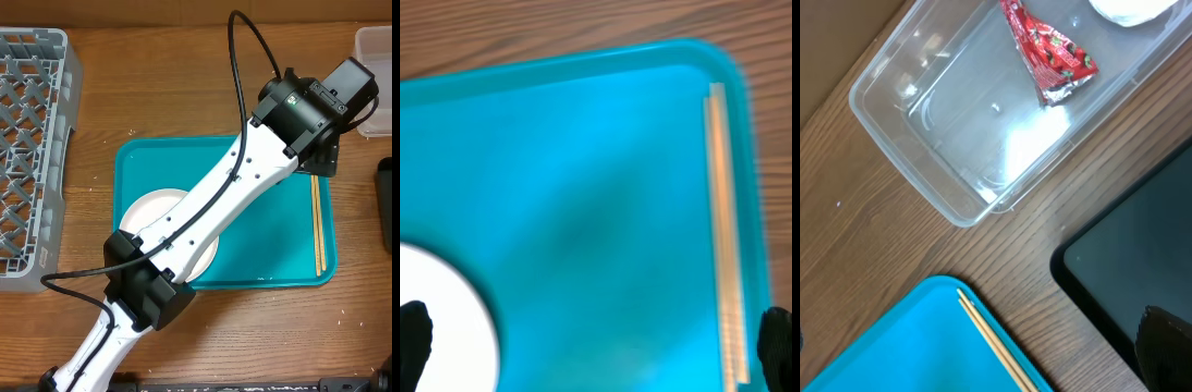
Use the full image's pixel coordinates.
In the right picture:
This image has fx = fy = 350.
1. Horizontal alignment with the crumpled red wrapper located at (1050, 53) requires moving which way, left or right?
Should be right.
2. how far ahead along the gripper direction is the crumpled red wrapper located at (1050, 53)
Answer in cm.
Still 33.2cm.
